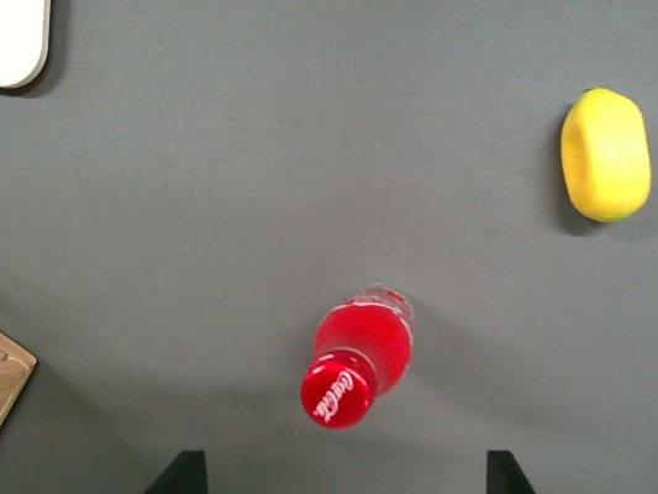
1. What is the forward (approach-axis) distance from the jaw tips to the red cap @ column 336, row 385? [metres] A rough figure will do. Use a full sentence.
Moving straight along its axis, the tool tip reaches the level of the red cap @ column 336, row 385 after 0.02 metres.
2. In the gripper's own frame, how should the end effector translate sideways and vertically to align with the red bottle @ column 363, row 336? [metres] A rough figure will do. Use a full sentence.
Aligning the claw with the red bottle @ column 363, row 336 in the end effector's frame takes 0.01 metres right and 0.03 metres up.
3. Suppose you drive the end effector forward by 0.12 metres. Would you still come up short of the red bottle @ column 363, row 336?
No.
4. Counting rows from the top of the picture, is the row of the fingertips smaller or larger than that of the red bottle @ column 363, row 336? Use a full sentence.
The row number is larger for the fingertips.
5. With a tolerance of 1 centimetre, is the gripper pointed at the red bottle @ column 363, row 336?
No.
